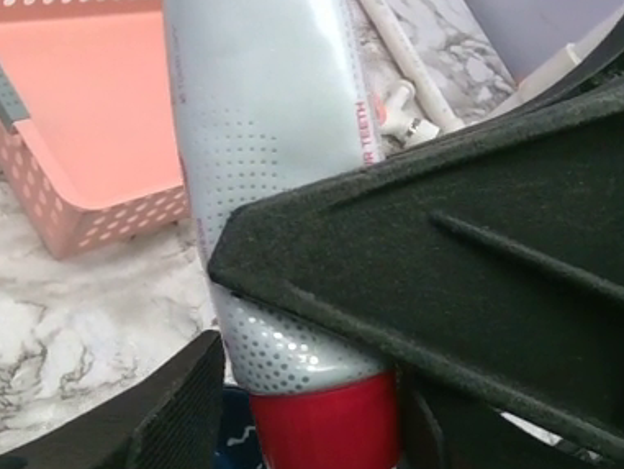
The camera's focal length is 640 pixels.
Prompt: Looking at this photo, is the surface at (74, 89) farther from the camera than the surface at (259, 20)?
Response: Yep

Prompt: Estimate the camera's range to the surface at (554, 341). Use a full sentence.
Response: Measured from the camera, the surface at (554, 341) is 4.1 in away.

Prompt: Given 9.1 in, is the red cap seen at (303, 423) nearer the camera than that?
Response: Yep

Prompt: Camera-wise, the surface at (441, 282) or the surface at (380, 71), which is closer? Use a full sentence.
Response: Comparing how far the surface at (441, 282) and the surface at (380, 71) are from the camera, the nearer is the surface at (441, 282).

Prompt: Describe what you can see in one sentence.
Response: Black gripper fingers are around a silvery tube with a coloured cap, above a marble-patterned surface with a plastic basket and some white objects in the background.

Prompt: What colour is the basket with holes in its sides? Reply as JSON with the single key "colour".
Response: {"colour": "pink"}

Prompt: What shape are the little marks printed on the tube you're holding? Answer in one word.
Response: Round

